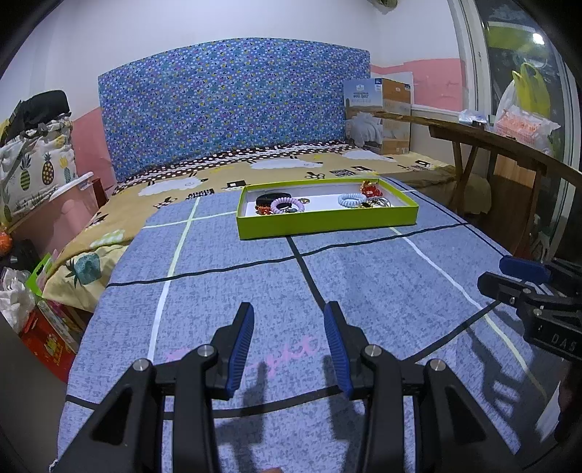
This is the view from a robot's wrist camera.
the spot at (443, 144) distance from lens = 105.0 centimeters
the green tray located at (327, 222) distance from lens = 30.2 centimeters
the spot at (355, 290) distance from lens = 20.9 centimeters
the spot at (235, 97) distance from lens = 115.5 centimeters
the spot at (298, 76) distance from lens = 118.4 centimeters
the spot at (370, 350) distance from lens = 7.6 centimeters
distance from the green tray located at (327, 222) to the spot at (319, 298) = 13.0 centimeters
